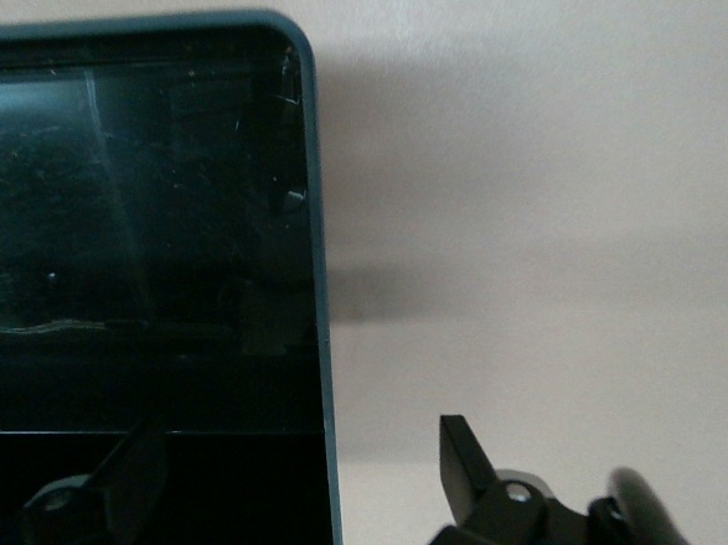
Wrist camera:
Right or left: which way to slide the gripper toward the box at x=130, y=269? -> Left
Up or down, going by the wrist camera, to point the end effector at the box at x=130, y=269? -> Up
Along the gripper's pointing direction, how far is the fingertip plane from the box at x=130, y=269? In inches, please. -> 4.1 in
